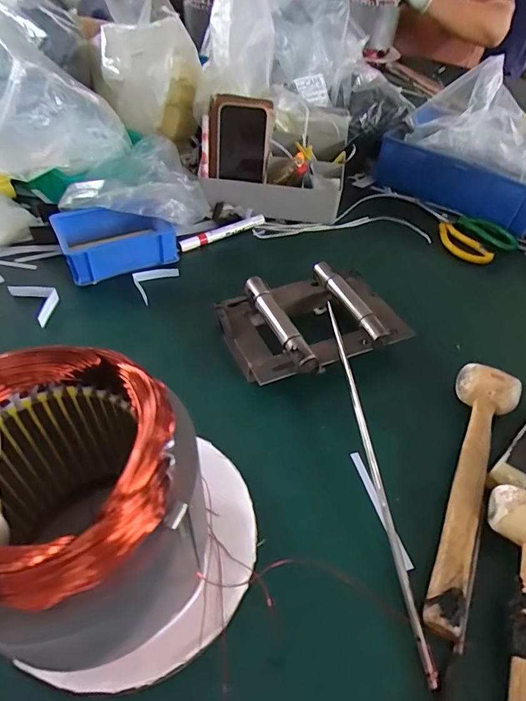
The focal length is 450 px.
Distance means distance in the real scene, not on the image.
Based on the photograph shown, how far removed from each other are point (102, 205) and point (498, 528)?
0.584 meters

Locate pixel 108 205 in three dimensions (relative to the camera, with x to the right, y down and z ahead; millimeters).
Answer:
(-209, -195, 602)

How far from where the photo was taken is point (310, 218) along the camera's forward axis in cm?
71.1

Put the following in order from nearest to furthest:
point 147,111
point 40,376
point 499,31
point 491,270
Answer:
point 40,376 < point 491,270 < point 147,111 < point 499,31

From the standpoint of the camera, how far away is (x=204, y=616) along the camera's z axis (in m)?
0.317

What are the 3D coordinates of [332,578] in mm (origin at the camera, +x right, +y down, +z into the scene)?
(54, 177, 347)

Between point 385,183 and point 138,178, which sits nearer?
point 138,178

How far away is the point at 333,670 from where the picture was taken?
0.315m

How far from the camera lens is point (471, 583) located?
34.4 centimetres

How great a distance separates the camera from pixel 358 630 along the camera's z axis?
0.327m

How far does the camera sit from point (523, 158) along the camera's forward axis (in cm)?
68.8

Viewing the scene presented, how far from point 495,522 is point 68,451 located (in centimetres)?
34.4

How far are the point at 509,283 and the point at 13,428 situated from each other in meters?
0.682

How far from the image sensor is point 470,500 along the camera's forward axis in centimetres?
38.6

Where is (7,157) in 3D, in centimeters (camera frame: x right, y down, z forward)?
(-34.4, -25.9, 60.1)

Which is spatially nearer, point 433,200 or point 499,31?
point 433,200

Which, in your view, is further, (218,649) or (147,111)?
(147,111)

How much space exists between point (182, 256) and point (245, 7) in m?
0.356

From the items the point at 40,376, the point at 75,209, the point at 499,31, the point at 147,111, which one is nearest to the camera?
the point at 40,376

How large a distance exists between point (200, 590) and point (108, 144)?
62.4cm

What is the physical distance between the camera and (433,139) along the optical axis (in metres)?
0.760

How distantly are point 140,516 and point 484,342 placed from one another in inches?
24.88

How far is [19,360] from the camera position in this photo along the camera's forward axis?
260 millimetres
